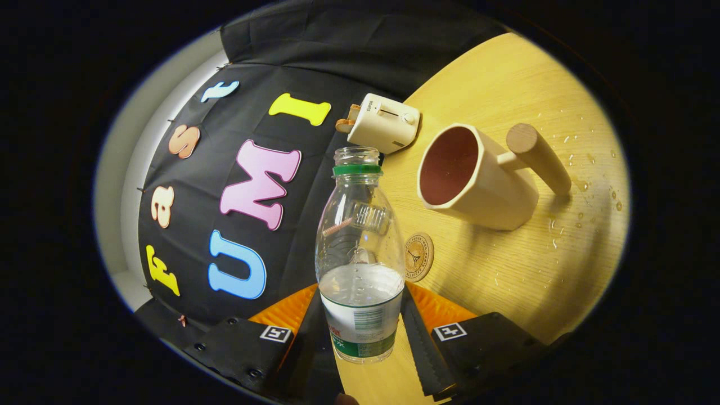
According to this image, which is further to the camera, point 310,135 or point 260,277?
point 310,135

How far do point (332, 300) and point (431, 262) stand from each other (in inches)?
8.33

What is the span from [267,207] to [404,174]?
1.709 feet

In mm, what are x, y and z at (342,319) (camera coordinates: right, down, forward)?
(-15, 82, 100)

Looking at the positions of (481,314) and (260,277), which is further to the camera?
(260,277)

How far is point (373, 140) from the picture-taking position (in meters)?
0.465

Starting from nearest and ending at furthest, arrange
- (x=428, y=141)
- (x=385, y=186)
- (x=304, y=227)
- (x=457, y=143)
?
(x=457, y=143) → (x=428, y=141) → (x=385, y=186) → (x=304, y=227)

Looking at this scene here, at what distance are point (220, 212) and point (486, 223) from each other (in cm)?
84.6

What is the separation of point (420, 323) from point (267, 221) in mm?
695

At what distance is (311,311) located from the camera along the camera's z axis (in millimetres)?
97

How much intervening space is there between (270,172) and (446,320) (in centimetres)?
75.9

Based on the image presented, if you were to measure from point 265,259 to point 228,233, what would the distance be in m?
0.205

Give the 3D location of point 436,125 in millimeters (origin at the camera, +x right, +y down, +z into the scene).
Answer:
(168, -231, 372)

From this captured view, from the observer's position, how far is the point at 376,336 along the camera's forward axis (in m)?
0.101

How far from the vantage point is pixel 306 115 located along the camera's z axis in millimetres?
711

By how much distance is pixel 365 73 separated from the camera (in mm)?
749

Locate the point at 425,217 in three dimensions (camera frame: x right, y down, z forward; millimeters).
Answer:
(110, 16, 330)

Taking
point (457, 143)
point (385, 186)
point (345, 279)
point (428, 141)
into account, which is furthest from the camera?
point (385, 186)

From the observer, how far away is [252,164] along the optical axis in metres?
0.637

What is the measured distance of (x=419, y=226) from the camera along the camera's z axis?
1.107 feet

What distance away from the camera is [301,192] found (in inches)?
26.73

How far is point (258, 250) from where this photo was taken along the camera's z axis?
0.623 metres

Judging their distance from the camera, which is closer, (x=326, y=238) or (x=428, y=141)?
(x=326, y=238)
